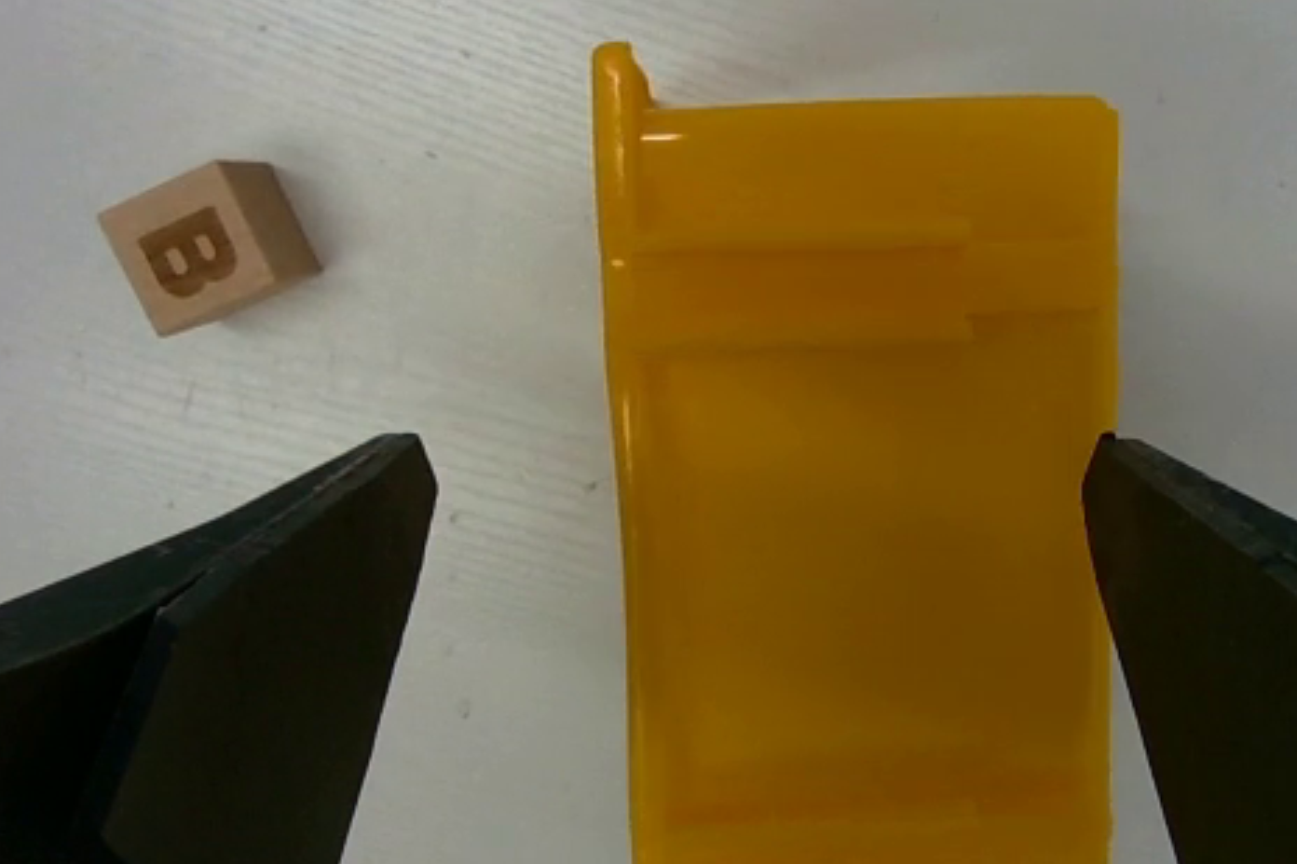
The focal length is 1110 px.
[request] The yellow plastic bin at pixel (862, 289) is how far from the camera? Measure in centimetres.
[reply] 16.1 cm.
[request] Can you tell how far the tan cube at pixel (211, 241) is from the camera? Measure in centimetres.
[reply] 23.7 cm.
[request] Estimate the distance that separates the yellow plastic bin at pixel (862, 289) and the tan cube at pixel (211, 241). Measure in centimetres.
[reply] 15.4 cm.
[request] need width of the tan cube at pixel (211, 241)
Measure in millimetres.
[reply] 38 mm.
